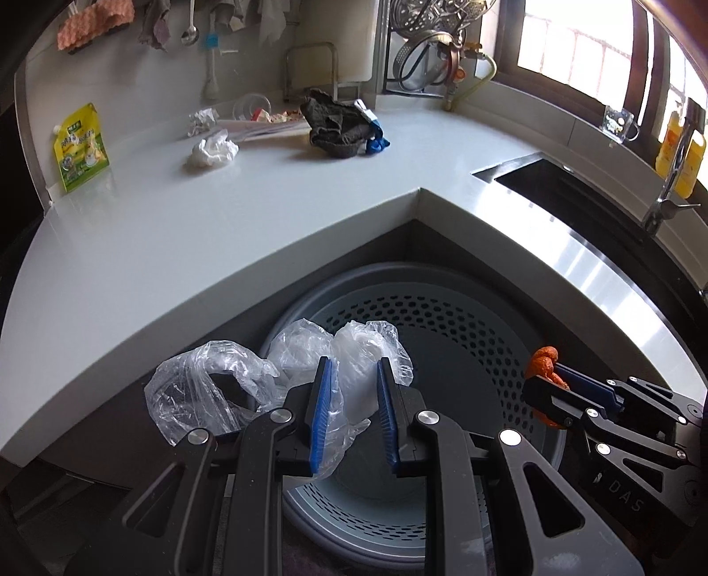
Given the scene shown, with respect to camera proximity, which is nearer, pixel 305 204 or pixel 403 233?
pixel 305 204

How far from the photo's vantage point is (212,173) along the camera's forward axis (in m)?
0.258

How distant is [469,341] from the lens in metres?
0.291

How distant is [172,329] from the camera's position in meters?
0.141

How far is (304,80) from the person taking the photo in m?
0.499

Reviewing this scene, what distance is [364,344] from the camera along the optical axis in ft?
0.398

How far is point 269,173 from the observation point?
0.250 m

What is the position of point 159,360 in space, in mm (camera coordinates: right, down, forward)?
(-130, 43, 144)

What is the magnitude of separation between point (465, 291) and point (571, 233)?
14.7cm

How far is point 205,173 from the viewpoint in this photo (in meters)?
0.258

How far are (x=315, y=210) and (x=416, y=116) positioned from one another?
484mm

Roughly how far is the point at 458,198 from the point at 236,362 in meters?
0.234

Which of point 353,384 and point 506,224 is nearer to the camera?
point 353,384

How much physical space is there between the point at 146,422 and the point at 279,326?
0.147 meters

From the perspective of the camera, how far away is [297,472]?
0.203 ft

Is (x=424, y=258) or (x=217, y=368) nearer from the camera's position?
(x=217, y=368)

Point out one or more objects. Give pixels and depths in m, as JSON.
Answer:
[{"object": "bin", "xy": [443, 319], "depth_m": 0.297}]

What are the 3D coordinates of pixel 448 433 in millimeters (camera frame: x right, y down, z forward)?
(27, 40, 69)
